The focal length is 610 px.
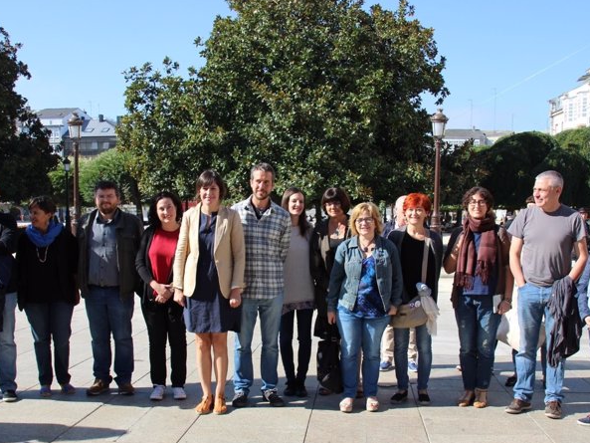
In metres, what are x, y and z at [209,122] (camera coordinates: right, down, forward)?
(-2.57, -2.96, 18.25)

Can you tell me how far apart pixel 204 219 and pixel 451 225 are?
4921 cm

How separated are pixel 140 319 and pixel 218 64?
10.6m

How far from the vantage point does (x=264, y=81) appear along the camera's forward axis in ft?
59.6

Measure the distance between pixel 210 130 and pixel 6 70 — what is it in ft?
42.1

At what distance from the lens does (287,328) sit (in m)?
5.04

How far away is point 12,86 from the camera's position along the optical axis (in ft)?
86.8

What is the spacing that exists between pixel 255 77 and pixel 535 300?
14715mm

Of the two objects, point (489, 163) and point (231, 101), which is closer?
point (231, 101)

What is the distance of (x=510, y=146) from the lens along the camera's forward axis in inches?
1223

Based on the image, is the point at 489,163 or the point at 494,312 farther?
the point at 489,163

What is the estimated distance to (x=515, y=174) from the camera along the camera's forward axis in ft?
101

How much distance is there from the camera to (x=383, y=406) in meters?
4.82

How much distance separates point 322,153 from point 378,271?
1222cm

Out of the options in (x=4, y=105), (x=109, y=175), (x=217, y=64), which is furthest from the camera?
(x=109, y=175)

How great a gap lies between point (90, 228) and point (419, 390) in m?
3.00

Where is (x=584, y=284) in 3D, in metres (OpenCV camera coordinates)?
(2.12, 0.46, 4.44)

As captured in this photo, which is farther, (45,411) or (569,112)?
(569,112)

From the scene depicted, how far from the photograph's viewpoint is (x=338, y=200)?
5021 millimetres

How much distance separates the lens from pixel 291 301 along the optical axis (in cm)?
494

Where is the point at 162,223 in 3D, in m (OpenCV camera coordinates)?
(-1.07, 0.02, 4.92)

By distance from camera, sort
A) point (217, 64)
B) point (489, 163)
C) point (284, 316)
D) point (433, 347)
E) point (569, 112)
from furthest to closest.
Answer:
point (569, 112), point (489, 163), point (217, 64), point (433, 347), point (284, 316)

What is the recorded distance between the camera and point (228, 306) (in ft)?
15.0
